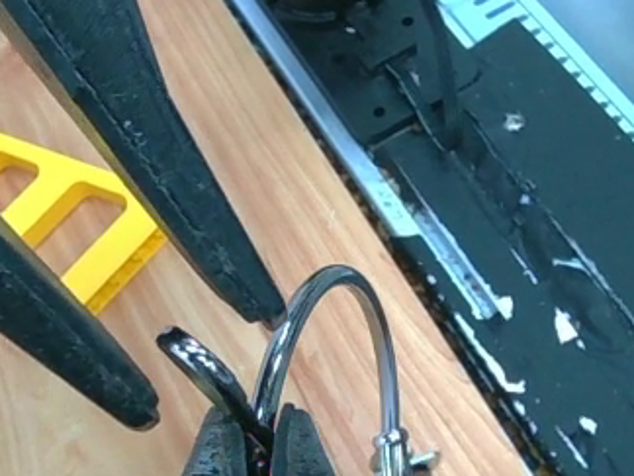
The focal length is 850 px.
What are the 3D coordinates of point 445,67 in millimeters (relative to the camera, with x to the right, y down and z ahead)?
(62, -82, 428)

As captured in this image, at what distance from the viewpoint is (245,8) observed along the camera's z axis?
0.48m

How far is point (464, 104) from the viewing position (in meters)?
0.43

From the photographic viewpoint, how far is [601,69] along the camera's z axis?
42.9cm

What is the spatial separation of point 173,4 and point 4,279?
41.4 centimetres

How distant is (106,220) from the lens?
1.400 feet

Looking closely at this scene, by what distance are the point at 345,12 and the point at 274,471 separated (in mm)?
372

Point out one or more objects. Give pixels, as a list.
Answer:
- keyring (343, 285)

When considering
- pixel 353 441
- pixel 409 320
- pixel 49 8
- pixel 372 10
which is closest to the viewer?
pixel 49 8

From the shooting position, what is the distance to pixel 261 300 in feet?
0.39

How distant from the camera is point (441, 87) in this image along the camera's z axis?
0.43 metres

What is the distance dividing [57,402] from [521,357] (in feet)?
0.69

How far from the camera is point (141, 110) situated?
10.3 cm

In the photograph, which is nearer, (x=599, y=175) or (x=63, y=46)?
(x=63, y=46)

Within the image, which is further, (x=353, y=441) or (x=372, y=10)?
(x=372, y=10)

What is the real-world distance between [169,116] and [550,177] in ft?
1.06

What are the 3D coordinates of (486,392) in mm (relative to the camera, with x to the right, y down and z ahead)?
(73, 68, 369)

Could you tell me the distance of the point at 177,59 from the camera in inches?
18.56
